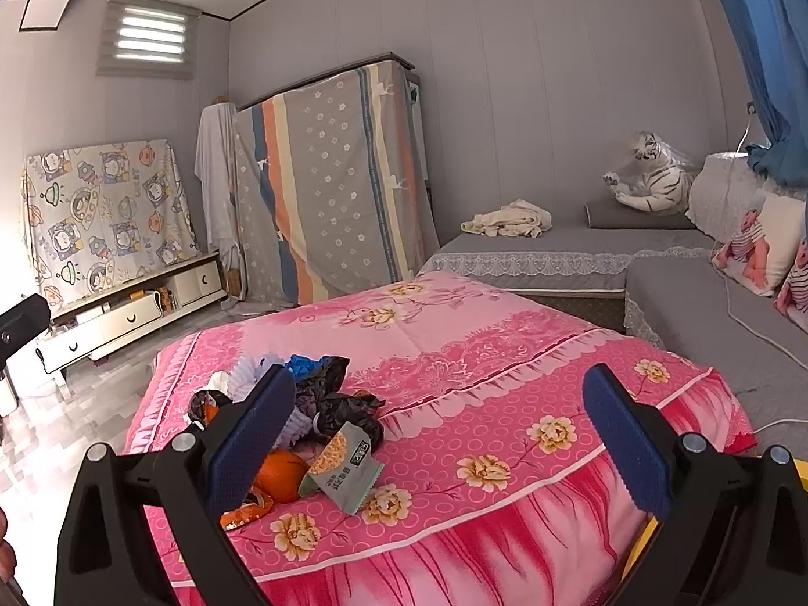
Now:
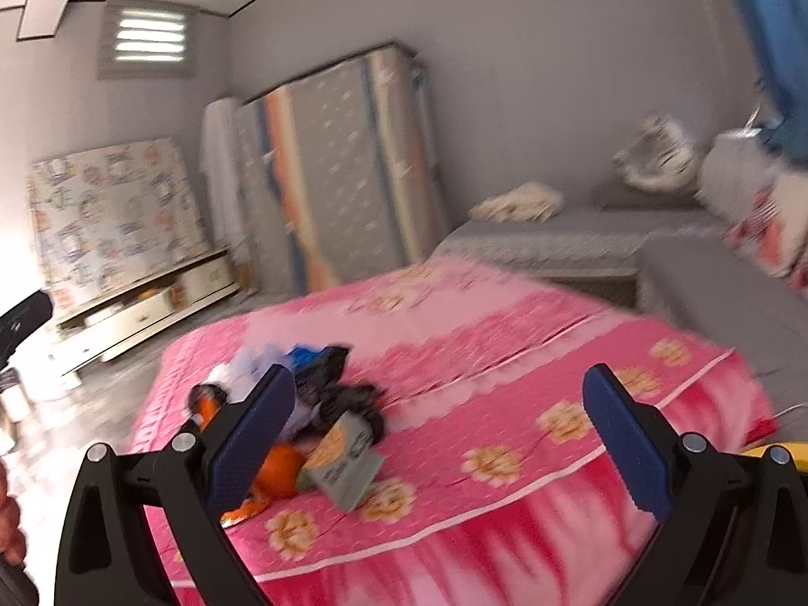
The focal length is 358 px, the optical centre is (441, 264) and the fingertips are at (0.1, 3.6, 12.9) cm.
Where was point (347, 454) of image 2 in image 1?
[348, 462]
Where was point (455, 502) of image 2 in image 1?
[450, 506]
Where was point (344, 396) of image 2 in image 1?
[344, 406]
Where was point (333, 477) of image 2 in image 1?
[335, 483]
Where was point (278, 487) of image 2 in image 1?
[281, 492]
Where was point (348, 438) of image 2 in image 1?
[348, 446]
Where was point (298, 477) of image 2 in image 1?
[301, 483]
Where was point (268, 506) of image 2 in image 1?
[270, 509]
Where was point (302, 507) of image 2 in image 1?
[304, 511]
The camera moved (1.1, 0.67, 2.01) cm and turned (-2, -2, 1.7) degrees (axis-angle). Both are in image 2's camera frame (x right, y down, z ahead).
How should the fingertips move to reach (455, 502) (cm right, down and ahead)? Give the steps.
Same point in image 1: (450, 506)
Lens distortion: too large to triangulate
Depth by eye ≈ 22.3 cm
Right of the camera ≈ 1.0 cm
Down from the camera ≈ 17.7 cm
Offset = (right, down, depth) − fingertips = (1.0, 17.7, 22.3) − (0.1, 3.6, 12.9) = (0.9, 14.1, 9.4) cm
Would the fingertips close on that exact spot? no
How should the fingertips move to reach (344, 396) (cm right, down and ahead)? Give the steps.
Same point in image 1: (344, 406)
Lens distortion: small
With the camera's turn undone = (344, 406) rotated by (2, 2, -1.7) degrees = (362, 393)
Disparity in x = 362 − 344 = 18 px
Pixels from centre = 362 − 441 = -79 px
Depth = (focal length × move right − pixels from centre × move ahead) ÷ disparity = (358 × 1.1 − (-79) × 2.01) ÷ 18 = (393.8 − (-158.79)) ÷ 18 = 552.59 ÷ 18 = 30.7 cm
Right of the camera ≈ -8.9 cm
Down from the camera ≈ 12.2 cm
Offset = (right, down, depth) − fingertips = (-8.9, 12.2, 30.7) − (0.1, 3.6, 12.9) = (-9.0, 8.6, 17.8) cm
Would the fingertips close on that exact spot? no
